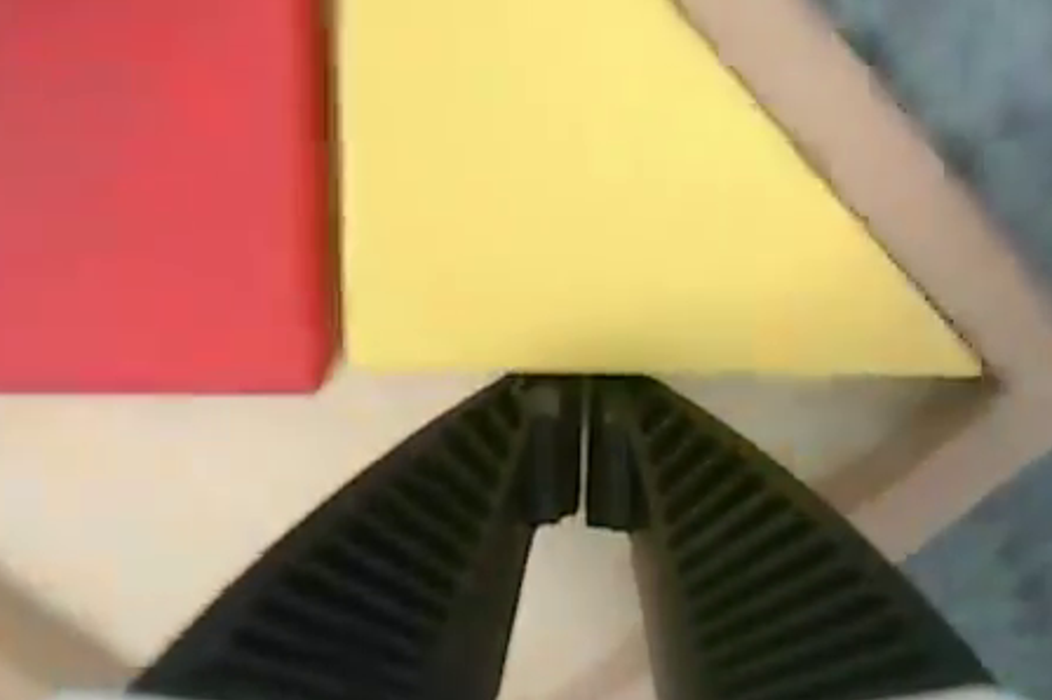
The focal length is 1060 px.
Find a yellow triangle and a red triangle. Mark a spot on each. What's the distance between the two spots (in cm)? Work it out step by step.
Yellow triangle: pixel (578, 198), depth ≈ 10.7 cm
Red triangle: pixel (113, 175), depth ≈ 10.2 cm
Gap in the image plane ≈ 4.4 cm
Depth gap = 10.7 - 10.2 = 0.5 cm
Total distance = sqrt(gap in the image plane^2 + depth gap^2) = sqrt(4.4^2 + 0.5^2) = 4.4 cm
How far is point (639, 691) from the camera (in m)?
0.130
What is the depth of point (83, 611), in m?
0.126
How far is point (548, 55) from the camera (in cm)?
10.1
